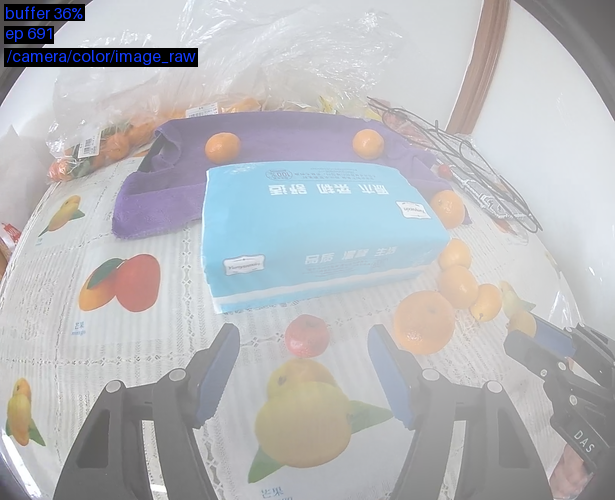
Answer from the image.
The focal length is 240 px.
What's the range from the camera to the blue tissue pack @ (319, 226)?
11.8 cm
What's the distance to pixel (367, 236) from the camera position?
12.1 cm
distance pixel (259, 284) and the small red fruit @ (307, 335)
3.7 cm
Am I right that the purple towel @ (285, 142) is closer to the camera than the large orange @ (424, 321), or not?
no
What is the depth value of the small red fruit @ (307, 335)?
12.2 cm
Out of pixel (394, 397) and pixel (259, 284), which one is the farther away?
pixel (259, 284)
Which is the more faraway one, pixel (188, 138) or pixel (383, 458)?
pixel (188, 138)
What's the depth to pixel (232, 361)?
9.8 cm
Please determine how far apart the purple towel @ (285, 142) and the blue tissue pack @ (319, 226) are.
23.7 cm
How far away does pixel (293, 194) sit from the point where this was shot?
12.7 cm
